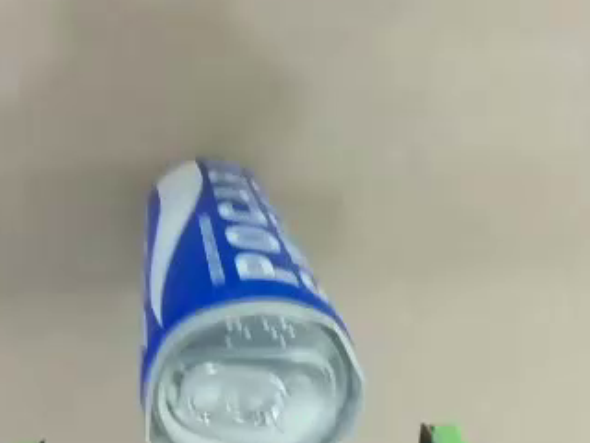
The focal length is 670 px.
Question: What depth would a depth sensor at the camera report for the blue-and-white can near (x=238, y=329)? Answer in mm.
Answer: around 143mm

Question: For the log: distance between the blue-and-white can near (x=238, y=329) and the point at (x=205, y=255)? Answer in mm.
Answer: around 31mm

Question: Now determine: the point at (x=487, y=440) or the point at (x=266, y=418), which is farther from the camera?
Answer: the point at (x=487, y=440)

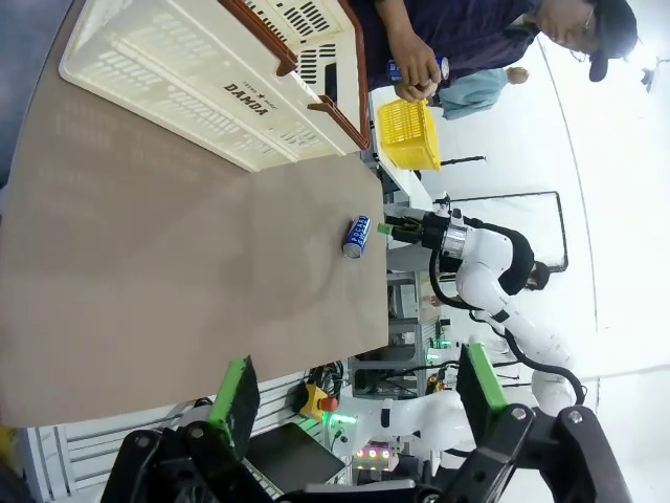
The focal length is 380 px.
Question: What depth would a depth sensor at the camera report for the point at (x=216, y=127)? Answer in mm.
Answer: around 450mm

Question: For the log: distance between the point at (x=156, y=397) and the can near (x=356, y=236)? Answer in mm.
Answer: around 697mm

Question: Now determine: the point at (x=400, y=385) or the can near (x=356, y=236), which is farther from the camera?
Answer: the point at (x=400, y=385)

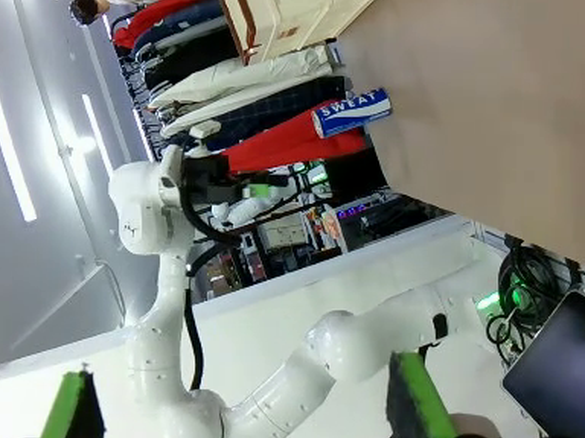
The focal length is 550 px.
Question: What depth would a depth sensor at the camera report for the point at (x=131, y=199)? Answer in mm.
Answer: around 990mm

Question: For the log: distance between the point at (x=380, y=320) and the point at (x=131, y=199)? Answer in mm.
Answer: around 511mm

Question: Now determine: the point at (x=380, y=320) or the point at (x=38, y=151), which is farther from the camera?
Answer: the point at (x=38, y=151)

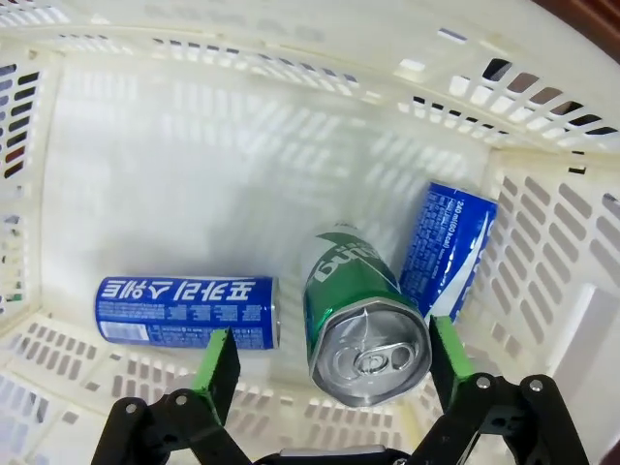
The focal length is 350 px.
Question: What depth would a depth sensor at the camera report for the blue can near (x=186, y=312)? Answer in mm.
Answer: around 216mm

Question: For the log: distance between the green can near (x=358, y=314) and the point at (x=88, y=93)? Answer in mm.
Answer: around 260mm

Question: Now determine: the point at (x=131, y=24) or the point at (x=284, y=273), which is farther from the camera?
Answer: the point at (x=284, y=273)

